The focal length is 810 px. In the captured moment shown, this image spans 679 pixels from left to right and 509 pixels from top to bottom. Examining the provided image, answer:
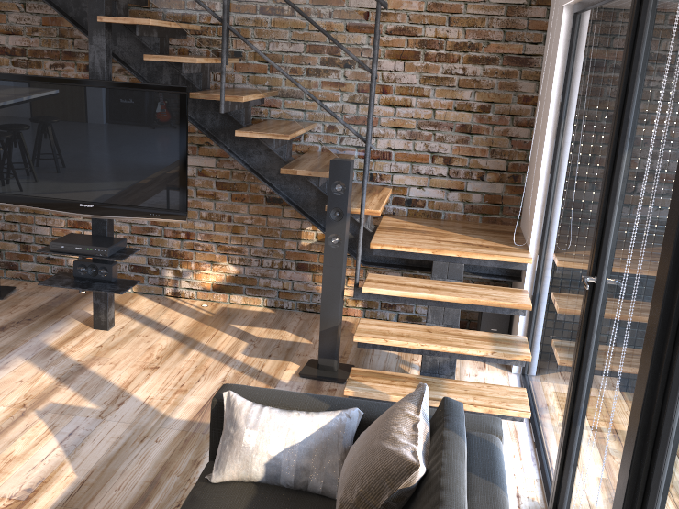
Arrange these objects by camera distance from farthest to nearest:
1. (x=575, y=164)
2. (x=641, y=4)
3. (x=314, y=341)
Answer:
(x=314, y=341), (x=575, y=164), (x=641, y=4)

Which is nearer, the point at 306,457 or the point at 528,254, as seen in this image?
the point at 306,457

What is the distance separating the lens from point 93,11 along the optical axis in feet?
14.9

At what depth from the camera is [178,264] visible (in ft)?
18.6

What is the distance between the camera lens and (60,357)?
451cm

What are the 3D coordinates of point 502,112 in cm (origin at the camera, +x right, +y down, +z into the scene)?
(101, -88, 515)

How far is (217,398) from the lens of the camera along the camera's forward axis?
276cm

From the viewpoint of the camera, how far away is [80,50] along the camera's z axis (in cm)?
543

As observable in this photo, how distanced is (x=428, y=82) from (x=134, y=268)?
240cm

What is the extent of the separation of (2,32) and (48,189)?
1.49 metres

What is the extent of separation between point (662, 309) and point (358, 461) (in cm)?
93

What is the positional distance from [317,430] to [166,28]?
124 inches

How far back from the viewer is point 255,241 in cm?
556

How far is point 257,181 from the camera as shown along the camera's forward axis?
547 centimetres

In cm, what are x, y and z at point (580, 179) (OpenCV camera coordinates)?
(104, -32, 358)

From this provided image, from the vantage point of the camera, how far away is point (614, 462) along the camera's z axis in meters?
2.46

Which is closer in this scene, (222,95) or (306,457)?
(306,457)

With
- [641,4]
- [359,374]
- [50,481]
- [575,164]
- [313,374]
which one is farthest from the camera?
[313,374]

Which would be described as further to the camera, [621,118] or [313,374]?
[313,374]

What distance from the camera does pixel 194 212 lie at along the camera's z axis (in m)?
5.58

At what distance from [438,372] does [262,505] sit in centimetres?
187

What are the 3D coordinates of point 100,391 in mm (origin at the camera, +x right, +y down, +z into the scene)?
(-1228, 702, 4111)

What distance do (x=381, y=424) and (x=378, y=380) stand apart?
1627mm
